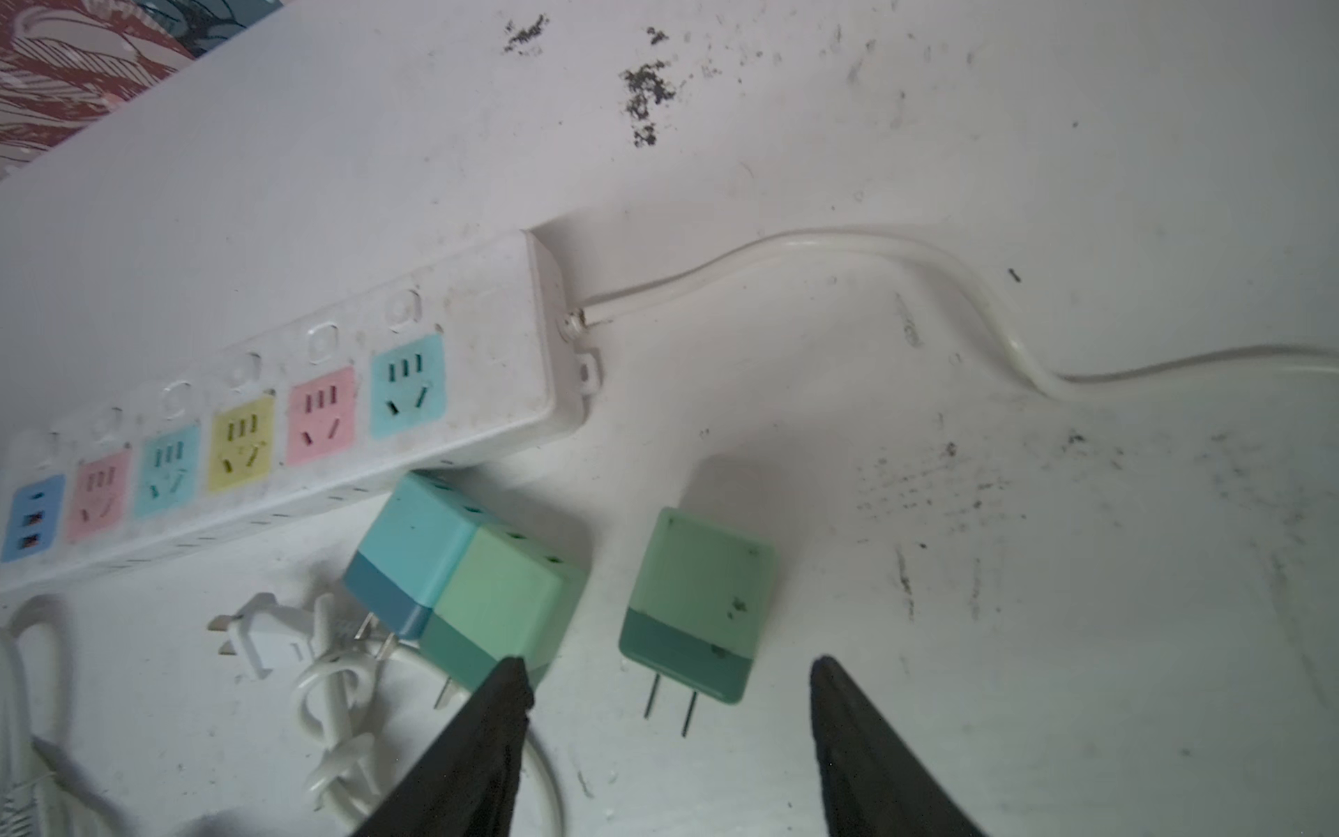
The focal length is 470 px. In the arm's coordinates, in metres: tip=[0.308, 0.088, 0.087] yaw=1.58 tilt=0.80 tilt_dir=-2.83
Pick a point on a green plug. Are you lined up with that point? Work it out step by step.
Green plug: pixel (694, 609)
Going straight down, the gripper lands at: (712, 639)
Error right in the image ≈ -0.005 m
Error up in the image ≈ 0.007 m
Image right, in the arm's axes = (cos(yaw), sin(yaw)) = (cos(1.58), sin(1.58)) = (-0.009, 1.000)
Image up, in the arm's axes = (-sin(yaw), cos(yaw)) = (-1.000, -0.009)
Move = error right · image right + error up · image up = -0.005 · (-0.009, 1.000) + 0.007 · (-1.000, -0.009) = (-0.007, -0.005) m
New position = tip + move = (0.308, 0.088) + (-0.007, -0.005) = (0.301, 0.083) m
Distance to move = √((-0.007)² + (-0.005)²) = 0.009 m
Lined up (within 0.02 m)? 0.009 < 0.02, so yes
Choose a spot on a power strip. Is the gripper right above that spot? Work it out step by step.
Power strip: pixel (500, 318)
Going straight down, the gripper lands at: (712, 639)
Error right in the image ≈ -0.077 m
Error up in the image ≈ 0.106 m
Image right, in the arm's axes = (cos(yaw), sin(yaw)) = (cos(1.58), sin(1.58)) = (-0.009, 1.000)
Image up, in the arm's axes = (-sin(yaw), cos(yaw)) = (-1.000, -0.009)
Move = error right · image right + error up · image up = -0.077 · (-0.009, 1.000) + 0.106 · (-1.000, -0.009) = (-0.105, -0.078) m
New position = tip + move = (0.308, 0.088) + (-0.105, -0.078) = (0.203, 0.010) m
Distance to move = √((-0.105)² + (-0.078)²) = 0.131 m
Lined up (within 0.02 m)? 0.131 ≥ 0.02, so no
